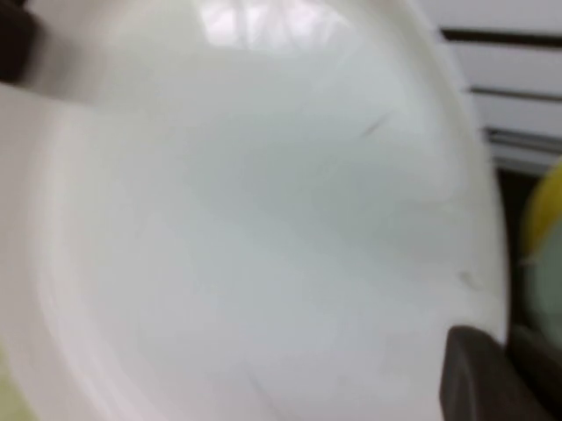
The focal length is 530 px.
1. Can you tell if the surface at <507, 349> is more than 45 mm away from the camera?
yep
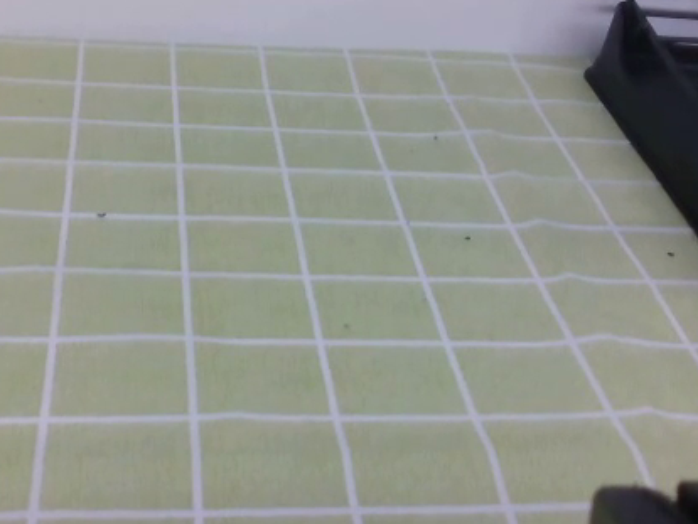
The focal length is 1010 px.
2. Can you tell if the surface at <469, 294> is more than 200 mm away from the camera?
yep
